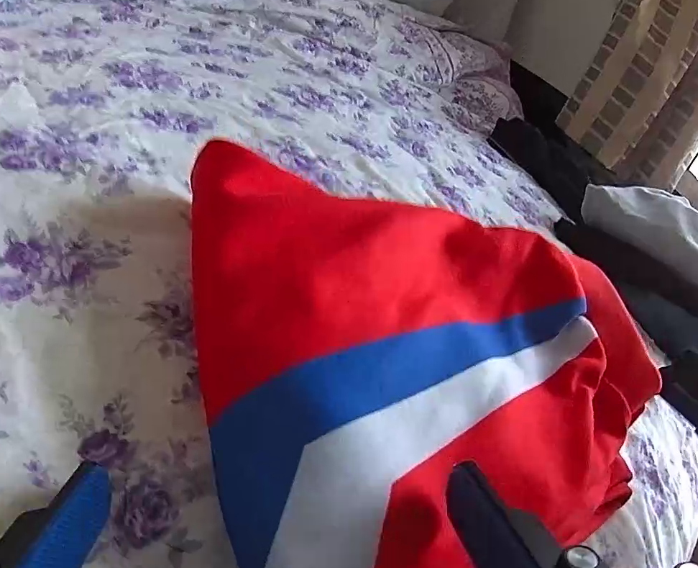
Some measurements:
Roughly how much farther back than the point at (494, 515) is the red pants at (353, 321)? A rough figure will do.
5 cm.
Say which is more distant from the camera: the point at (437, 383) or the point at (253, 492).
The point at (437, 383).
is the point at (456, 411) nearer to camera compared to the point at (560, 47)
Yes.
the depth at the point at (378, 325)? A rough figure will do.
14 cm.
